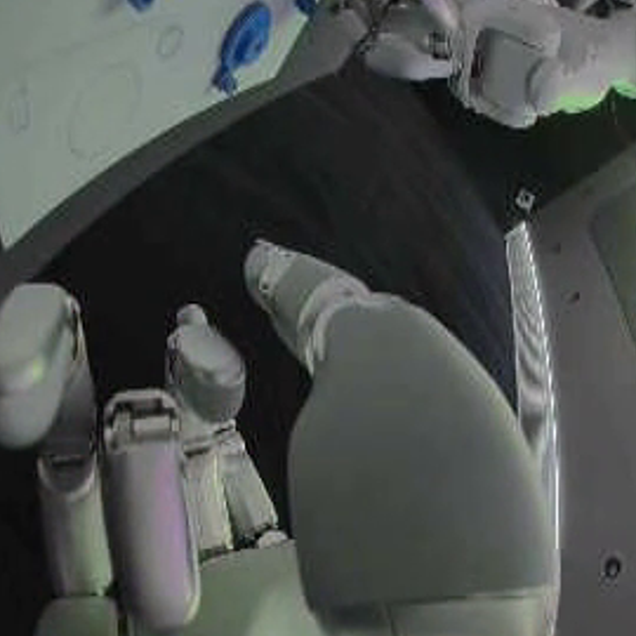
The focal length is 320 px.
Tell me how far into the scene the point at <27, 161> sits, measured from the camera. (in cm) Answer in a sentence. Measured from the camera, the point at <27, 161> is 14 centimetres away.
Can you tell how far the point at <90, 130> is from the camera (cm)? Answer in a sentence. The point at <90, 130> has a depth from the camera of 18 centimetres.
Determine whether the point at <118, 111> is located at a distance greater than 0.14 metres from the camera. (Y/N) Y
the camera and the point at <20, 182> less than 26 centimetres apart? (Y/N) Y
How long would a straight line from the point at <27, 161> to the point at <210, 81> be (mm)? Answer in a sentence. Taking depth into account, the point at <27, 161> and the point at <210, 81> are 199 millimetres apart.
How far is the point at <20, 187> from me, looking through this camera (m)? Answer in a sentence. The estimated depth of the point at <20, 187> from the camera is 0.14 metres.
